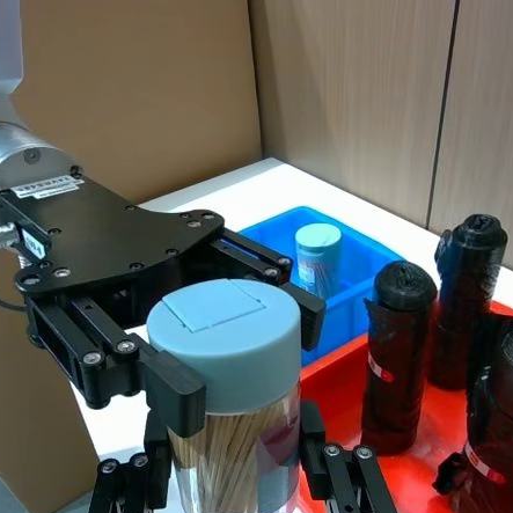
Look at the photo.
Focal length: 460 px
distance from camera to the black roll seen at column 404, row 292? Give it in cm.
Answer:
Approximately 27.9 cm.
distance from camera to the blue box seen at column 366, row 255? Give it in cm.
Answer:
Approximately 49.7 cm.
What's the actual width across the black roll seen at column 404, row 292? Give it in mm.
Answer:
Approximately 36 mm.
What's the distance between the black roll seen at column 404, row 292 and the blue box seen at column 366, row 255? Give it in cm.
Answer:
Approximately 22.5 cm.
